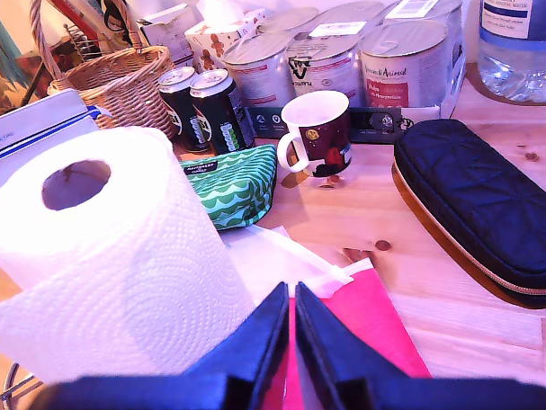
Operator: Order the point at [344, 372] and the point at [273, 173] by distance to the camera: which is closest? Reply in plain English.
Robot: Between the point at [344, 372] and the point at [273, 173], the one that comes first in depth is the point at [344, 372].
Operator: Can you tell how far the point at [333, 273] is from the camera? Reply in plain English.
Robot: The picture puts the point at [333, 273] at a depth of 37.4 cm.
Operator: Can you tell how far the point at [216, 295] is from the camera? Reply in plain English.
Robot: The camera is separated from the point at [216, 295] by 22.1 cm.
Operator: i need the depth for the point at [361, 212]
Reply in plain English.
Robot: The picture puts the point at [361, 212] at a depth of 44.4 cm.
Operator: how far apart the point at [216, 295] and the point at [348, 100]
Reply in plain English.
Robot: Between the point at [216, 295] and the point at [348, 100], the distance is 33.1 cm.
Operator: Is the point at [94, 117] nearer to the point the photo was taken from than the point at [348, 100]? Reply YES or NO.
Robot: NO
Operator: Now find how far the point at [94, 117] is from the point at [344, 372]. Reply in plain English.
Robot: As the crow flies, the point at [344, 372] to the point at [94, 117] is 58.7 cm.
